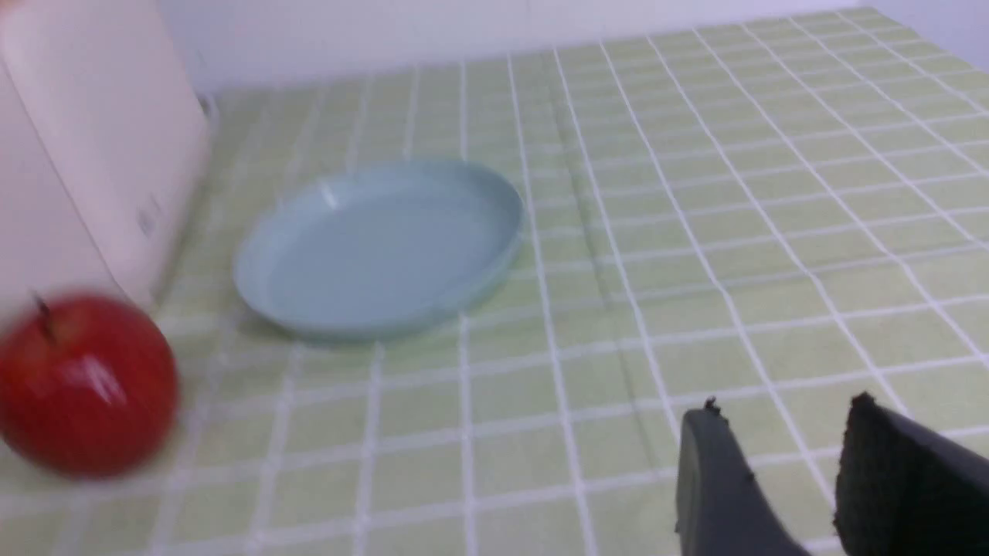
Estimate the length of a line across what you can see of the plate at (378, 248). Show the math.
Actual span ~ 18.4 cm
Edge pixels: (237, 289), (523, 216)
Span in pixels = sqrt((523 - 237)**2 + (289 - 216)**2) = 295 px
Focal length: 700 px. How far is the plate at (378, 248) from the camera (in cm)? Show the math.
Distance = focal length * actual span / span in pixels = 700 * 18.4 / 295 = 43.7 cm
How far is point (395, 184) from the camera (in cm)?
52.8
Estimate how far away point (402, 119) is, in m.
0.650
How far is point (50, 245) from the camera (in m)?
0.400
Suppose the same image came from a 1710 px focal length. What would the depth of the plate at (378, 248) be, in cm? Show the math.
Distance = focal length * actual span / span in pixels = 1710 * 18.4 / 295 = 106.7 cm
